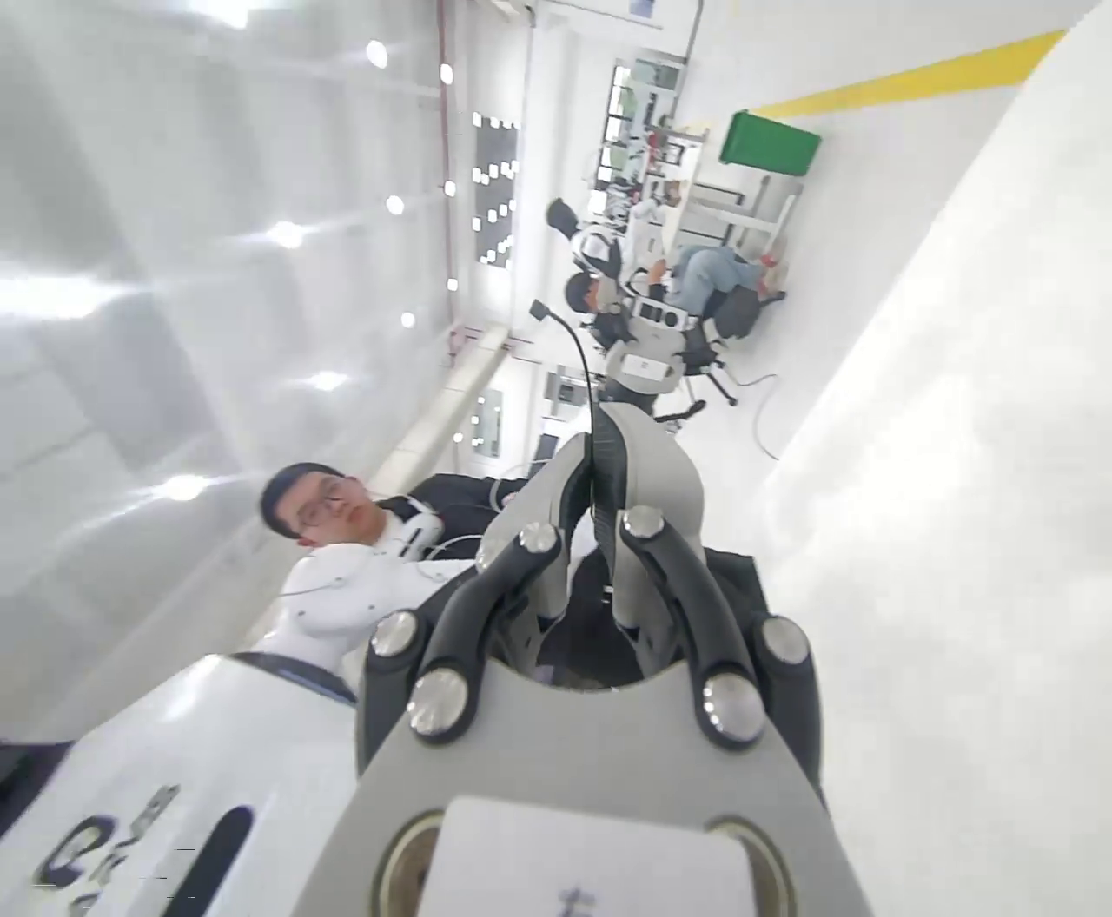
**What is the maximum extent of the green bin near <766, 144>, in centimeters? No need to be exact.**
Approximately 49 centimeters

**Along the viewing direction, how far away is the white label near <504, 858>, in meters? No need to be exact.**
Approximately 0.04 meters

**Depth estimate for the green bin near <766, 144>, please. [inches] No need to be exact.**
Approximately 81 inches

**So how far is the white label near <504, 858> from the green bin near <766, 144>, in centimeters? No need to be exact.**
Approximately 273 centimeters

